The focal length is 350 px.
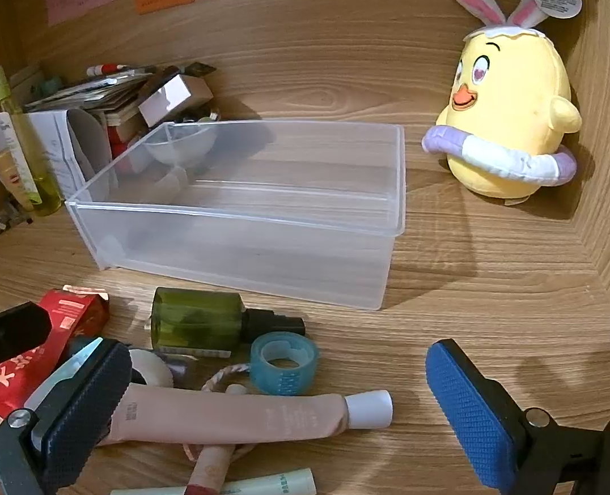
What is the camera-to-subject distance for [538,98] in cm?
22.8

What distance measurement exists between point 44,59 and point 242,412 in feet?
2.026

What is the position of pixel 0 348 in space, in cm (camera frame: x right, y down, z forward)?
(-11.2, 3.8, 8.9)

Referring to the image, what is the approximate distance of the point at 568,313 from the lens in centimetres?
21.2

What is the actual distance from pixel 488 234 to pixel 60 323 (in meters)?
0.360

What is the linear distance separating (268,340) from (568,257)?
275 mm

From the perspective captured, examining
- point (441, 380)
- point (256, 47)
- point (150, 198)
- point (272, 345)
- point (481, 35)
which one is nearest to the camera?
point (441, 380)

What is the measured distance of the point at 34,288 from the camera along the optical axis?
10.69 inches

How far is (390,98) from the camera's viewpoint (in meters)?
0.402

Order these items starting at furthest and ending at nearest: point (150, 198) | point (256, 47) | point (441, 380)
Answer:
point (256, 47)
point (150, 198)
point (441, 380)

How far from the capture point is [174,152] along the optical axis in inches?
14.52

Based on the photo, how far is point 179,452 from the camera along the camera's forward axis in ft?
0.539

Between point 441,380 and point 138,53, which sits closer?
point 441,380

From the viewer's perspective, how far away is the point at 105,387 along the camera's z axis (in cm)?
8.1

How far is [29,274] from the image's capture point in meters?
0.289

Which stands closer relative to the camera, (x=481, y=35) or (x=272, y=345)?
(x=272, y=345)

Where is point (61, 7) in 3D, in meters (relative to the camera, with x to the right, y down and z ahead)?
(-0.366, -0.376, 0.344)

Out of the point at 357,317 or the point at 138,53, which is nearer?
the point at 357,317

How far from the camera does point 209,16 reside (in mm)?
361

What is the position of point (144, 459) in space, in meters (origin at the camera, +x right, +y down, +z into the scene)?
(-0.089, 0.122, 0.158)

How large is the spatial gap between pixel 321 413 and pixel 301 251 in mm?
97

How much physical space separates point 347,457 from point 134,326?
7.00 inches

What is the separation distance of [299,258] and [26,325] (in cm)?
15.8
